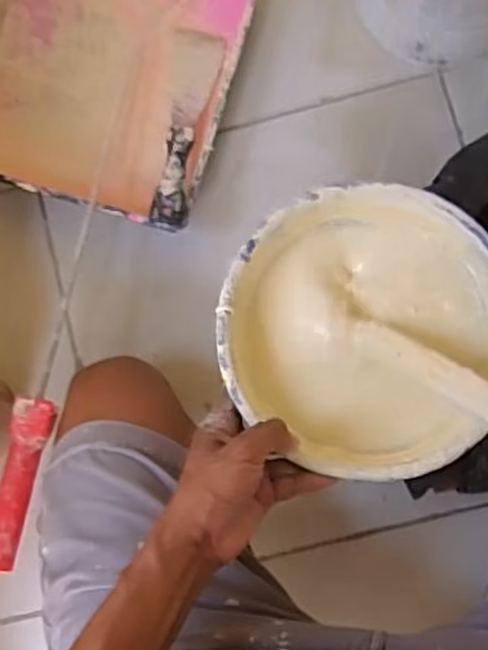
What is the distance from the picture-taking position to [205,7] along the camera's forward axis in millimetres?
730

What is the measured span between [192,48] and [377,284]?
0.334m

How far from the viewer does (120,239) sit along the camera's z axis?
28.06 inches

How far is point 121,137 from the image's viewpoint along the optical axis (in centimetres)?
70.0

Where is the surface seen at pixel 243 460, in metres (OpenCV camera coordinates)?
(-0.001, 0.081, 0.430)

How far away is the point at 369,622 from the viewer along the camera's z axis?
64.4cm

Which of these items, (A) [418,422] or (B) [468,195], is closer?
(A) [418,422]

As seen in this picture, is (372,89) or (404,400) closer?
(404,400)

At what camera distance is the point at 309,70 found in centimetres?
73.4

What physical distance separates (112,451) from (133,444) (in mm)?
17

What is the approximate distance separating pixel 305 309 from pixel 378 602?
0.296 meters

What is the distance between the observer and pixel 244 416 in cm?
48.5

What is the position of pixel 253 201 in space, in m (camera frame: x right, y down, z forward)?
(0.008, -0.118, 0.718)

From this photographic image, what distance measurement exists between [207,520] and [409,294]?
0.740 ft

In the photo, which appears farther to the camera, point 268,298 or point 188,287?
point 188,287

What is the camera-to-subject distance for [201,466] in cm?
44.2

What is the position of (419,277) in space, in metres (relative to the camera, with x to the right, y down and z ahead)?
(0.126, -0.033, 0.535)

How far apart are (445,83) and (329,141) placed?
12.3 centimetres

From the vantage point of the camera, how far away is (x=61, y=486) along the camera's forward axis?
1.798 ft

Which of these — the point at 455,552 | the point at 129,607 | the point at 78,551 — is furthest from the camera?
the point at 455,552

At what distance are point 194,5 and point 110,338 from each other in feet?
1.083

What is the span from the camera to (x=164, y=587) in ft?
1.324

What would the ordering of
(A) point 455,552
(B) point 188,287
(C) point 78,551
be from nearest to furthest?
(C) point 78,551 → (A) point 455,552 → (B) point 188,287
